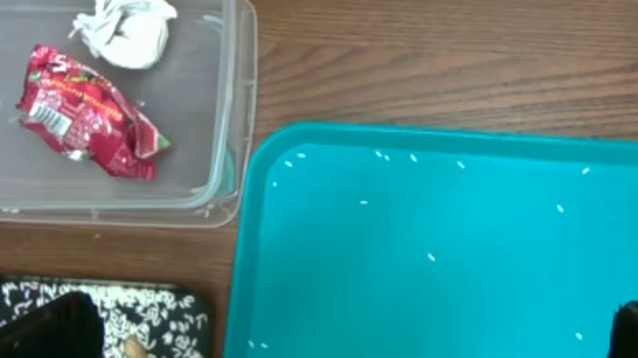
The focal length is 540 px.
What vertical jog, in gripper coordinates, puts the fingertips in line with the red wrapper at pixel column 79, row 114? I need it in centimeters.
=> down 9.4
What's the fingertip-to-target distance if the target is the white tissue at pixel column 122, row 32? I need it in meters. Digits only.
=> 0.380
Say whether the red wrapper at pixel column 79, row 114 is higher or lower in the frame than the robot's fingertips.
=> higher
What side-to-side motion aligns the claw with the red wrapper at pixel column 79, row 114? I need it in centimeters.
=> left 21.2
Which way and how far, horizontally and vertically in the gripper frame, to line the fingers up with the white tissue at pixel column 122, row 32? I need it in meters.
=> left 0.181, down 0.039
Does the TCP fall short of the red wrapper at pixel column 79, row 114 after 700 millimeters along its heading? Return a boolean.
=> false
